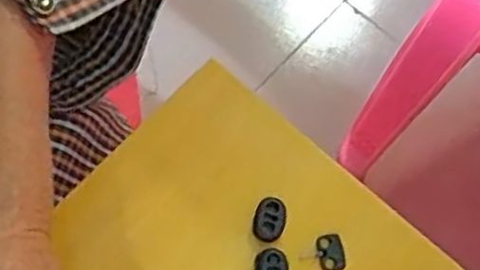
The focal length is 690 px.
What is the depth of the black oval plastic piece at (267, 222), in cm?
32.8
